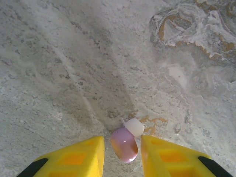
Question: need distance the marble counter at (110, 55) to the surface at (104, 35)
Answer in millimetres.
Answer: Roughly 11 millimetres.

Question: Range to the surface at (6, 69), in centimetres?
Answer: It's 7.9 centimetres away.

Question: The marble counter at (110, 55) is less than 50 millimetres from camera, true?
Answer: no

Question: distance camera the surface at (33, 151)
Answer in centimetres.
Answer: Depth: 9.4 centimetres.

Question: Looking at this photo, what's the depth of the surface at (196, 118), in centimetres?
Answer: It's roughly 10.1 centimetres from the lens.

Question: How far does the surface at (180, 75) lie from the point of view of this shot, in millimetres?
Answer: 92 millimetres.

